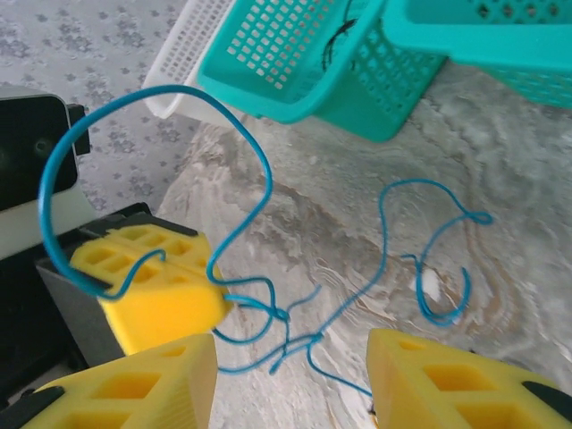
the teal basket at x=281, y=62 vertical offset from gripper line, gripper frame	6.0 centimeters up
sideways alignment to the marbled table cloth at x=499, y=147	13.6 centimeters to the right
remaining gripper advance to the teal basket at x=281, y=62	39.1 centimeters
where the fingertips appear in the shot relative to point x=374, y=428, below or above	above
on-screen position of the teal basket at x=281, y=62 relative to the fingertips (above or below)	above
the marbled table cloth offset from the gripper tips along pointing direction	15.0 centimeters
